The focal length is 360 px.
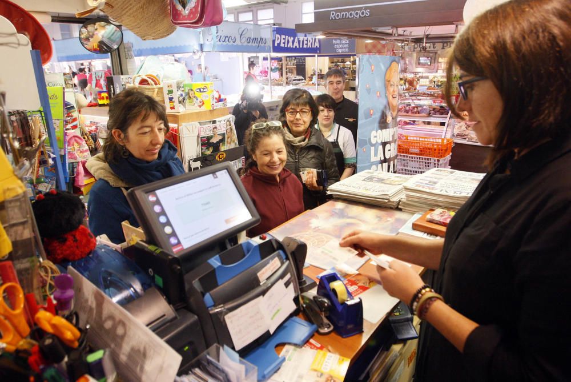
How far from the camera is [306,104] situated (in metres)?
3.03

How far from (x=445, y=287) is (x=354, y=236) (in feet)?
1.74

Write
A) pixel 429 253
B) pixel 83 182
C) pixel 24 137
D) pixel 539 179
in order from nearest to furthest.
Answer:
pixel 539 179 → pixel 429 253 → pixel 24 137 → pixel 83 182

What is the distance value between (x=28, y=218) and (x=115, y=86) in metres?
4.03

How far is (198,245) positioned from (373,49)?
3810 mm

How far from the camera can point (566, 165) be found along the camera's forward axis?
83 centimetres

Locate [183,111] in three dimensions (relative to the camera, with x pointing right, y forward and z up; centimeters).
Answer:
(-98, 349, 77)

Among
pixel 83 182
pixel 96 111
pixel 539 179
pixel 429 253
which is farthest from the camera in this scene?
pixel 96 111

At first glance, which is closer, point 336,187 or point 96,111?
point 336,187

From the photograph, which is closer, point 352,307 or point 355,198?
point 352,307

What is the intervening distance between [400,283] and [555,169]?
1.70 feet

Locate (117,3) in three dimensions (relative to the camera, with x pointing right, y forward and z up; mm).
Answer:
(-990, 2137, 1110)

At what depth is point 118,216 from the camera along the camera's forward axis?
1.96 metres

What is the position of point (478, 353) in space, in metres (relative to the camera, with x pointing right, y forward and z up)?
(0.48, 0.90, -0.40)

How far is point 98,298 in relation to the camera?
836mm

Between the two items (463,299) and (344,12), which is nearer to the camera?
(463,299)

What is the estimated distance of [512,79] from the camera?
0.84m

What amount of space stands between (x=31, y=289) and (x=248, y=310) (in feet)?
1.83

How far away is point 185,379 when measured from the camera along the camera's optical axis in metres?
0.90

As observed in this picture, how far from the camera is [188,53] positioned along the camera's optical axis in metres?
5.89

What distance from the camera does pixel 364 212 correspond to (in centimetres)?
239

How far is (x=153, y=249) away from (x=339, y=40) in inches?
330

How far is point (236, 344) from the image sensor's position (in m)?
1.07
